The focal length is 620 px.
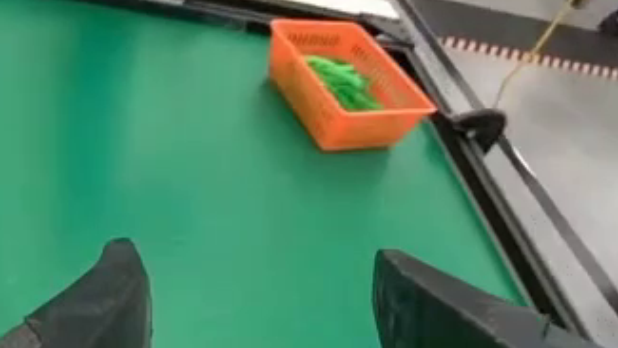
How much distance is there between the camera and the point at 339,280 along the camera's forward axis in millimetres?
478

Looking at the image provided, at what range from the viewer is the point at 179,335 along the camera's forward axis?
0.386m

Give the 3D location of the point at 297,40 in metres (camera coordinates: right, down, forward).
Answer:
(-0.015, -0.141, 0.661)

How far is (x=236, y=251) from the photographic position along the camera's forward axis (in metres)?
0.458

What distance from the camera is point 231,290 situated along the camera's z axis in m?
0.430

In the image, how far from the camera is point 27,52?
0.534m

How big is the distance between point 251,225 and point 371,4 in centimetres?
50.1

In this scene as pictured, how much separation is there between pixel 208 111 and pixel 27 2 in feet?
0.734

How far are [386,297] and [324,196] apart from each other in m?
0.443

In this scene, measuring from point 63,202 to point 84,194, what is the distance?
0.018 m

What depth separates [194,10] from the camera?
0.688 meters

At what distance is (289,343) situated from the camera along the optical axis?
41.7 centimetres

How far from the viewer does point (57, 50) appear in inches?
21.79

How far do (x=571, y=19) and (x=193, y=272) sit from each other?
4.159 m

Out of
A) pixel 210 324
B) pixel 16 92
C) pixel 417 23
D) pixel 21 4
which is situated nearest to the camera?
pixel 210 324

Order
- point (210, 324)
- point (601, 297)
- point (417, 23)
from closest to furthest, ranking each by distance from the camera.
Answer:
point (210, 324), point (601, 297), point (417, 23)

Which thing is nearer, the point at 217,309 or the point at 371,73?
the point at 217,309

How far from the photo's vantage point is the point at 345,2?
84.6cm

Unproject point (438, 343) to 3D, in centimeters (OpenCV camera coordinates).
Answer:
(1.6, 2.2, 8.5)

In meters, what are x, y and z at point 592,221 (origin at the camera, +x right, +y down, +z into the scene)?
(1.007, 0.171, 2.420)

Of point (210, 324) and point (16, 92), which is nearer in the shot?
point (210, 324)

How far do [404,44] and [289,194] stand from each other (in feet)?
1.151

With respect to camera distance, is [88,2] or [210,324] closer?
[210,324]
